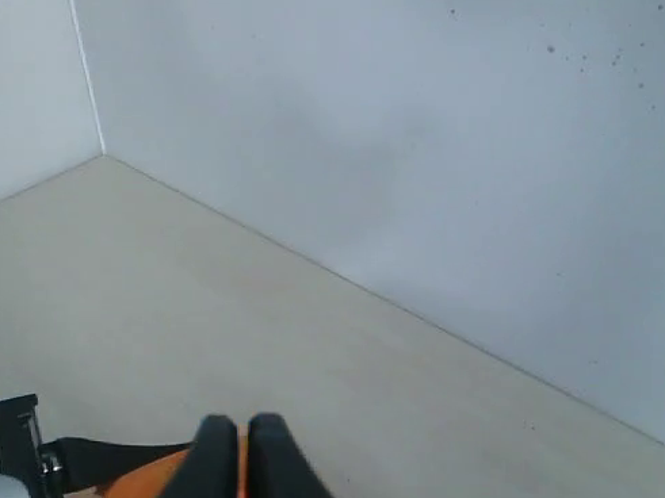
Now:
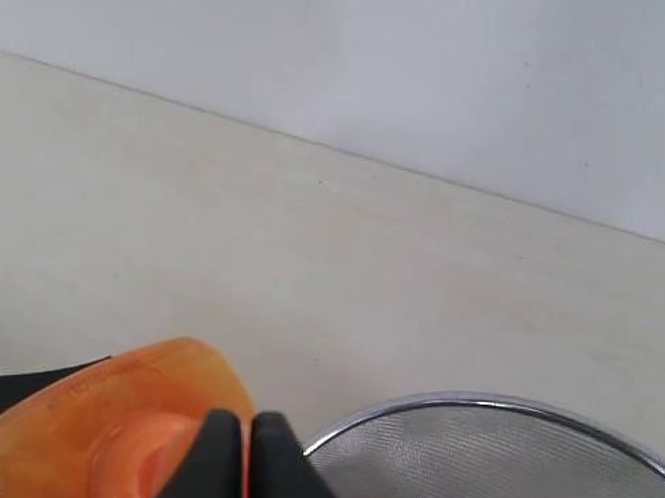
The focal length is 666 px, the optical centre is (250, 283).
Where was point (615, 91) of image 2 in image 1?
[624, 310]
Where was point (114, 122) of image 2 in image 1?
[198, 237]
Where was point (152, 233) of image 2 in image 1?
[220, 340]
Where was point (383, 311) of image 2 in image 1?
[410, 449]
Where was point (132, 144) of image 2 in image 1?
[211, 259]
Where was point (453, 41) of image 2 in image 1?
[499, 243]
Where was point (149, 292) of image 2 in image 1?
[212, 392]
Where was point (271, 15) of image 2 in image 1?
[354, 188]
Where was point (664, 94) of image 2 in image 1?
[662, 321]
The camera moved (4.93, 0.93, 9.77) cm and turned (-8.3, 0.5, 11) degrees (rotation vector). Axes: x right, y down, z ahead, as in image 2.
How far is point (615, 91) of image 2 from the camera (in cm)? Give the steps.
In image 1: (624, 310)
Lens distortion: small
With the camera's turn undone = (624, 310) rotated by (8.3, -0.5, -11) degrees = (610, 142)
Parallax in y = 142 - 91 = 51 px
Pixels from centre = 142 - 283 = -141 px
Depth = (focal length · move down - pixels from centre · move ahead) / parallax = (666 · 0.93 - (-141) · 9.77) / 51 = (619.38 - (-1377.57)) / 51 = 1996.95 / 51 = 39.2 cm
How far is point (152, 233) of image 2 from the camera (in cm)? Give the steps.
In image 1: (220, 340)
Lens distortion: small
With the camera's turn undone = (220, 340) rotated by (8.3, -0.5, -11) degrees = (216, 249)
Parallax in x = 216 - 152 = 64 px
Pixels from centre = 216 - 250 = -34 px
Depth = (focal length · move right - pixels from centre · move ahead) / parallax = (666 · 4.93 - (-34) · 9.77) / 64 = (3283.38 - (-332.18)) / 64 = 3615.56 / 64 = 56.5 cm
